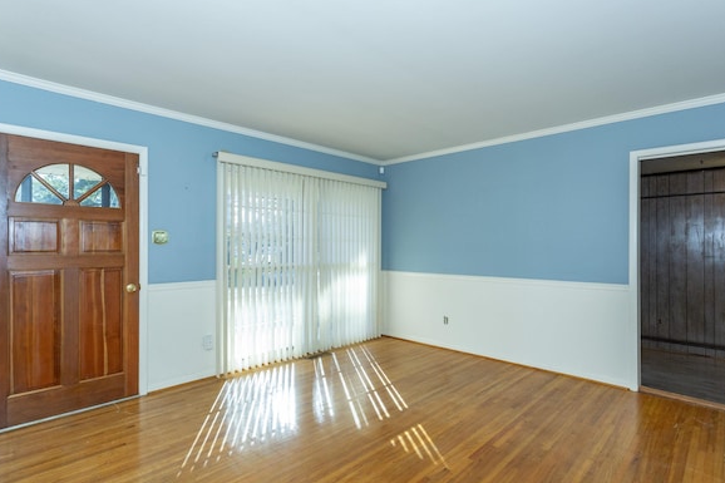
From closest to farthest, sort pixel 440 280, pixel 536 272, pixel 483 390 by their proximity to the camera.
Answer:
1. pixel 483 390
2. pixel 536 272
3. pixel 440 280

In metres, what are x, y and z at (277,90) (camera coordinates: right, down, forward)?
(-0.72, -1.28, 3.39)

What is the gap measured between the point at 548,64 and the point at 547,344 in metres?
2.97

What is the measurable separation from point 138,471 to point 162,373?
1.47 metres

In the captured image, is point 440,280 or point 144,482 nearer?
point 144,482

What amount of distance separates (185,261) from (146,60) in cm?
188

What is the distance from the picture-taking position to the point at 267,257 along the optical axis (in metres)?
4.58

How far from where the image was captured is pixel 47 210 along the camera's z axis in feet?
10.4

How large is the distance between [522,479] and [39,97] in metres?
4.46

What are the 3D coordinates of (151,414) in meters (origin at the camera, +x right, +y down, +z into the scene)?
(-1.75, 1.44, 3.25)

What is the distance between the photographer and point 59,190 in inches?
128

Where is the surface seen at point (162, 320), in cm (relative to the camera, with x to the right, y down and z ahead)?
(-193, 77, 380)

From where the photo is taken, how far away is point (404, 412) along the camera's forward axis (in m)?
3.31

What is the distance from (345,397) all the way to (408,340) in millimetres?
2319

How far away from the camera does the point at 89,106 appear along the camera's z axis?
3.42m

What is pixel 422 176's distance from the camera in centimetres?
572

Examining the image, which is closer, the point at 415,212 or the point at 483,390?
the point at 483,390

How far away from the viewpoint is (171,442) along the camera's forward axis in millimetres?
2786

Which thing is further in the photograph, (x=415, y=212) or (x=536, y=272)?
(x=415, y=212)

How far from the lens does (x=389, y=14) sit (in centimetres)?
228

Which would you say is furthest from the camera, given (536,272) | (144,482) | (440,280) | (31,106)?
(440,280)

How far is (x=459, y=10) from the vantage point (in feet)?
7.36

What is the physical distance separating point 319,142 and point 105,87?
93.7 inches
